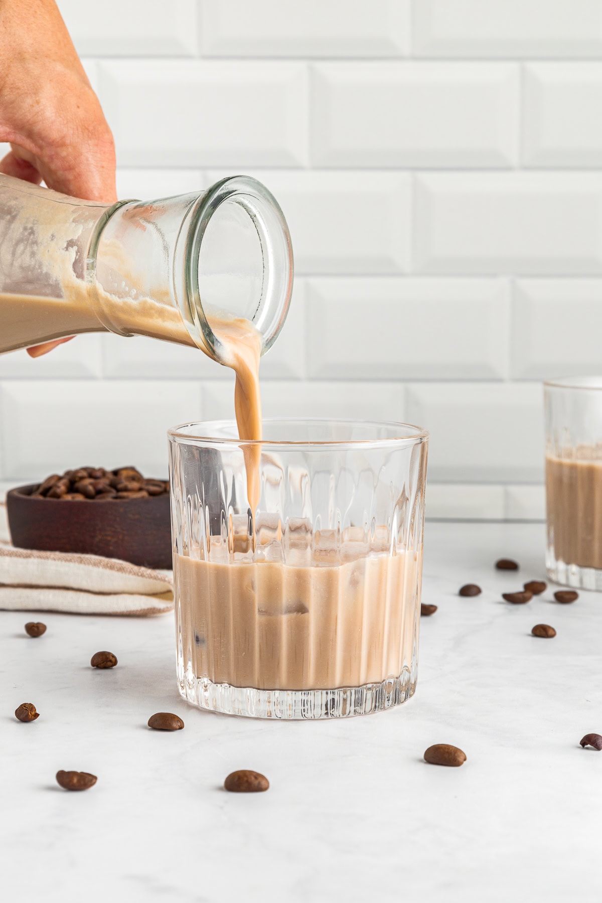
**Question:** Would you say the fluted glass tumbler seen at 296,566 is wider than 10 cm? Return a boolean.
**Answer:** False

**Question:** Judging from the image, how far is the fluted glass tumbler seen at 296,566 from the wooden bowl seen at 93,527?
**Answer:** Approximately 20.5 cm

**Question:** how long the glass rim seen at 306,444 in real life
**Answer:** Approximately 8.2 cm

